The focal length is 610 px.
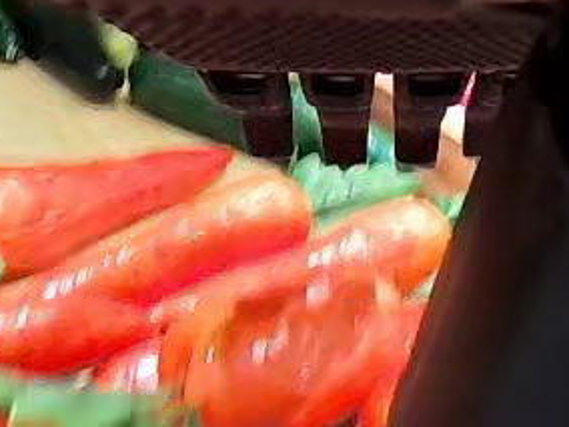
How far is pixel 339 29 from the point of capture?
0.072 meters

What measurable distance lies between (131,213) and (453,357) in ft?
0.718

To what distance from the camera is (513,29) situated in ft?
0.219

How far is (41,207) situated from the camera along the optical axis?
0.241m

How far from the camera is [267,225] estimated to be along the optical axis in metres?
0.261

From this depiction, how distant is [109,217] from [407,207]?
0.436 ft

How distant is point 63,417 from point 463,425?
0.370 ft

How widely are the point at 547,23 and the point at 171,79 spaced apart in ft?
1.084

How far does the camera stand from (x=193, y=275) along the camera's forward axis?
23.9cm

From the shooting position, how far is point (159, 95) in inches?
14.77

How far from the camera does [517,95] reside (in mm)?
56

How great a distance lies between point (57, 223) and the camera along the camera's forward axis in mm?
241

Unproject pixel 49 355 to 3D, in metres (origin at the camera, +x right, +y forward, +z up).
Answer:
(-0.063, 0.181, -0.039)

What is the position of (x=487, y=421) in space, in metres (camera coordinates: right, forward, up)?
(0.020, 0.057, -0.021)

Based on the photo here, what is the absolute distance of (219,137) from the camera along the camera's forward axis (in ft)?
1.221

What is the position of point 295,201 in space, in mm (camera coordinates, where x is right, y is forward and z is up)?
(6, 271, 5)
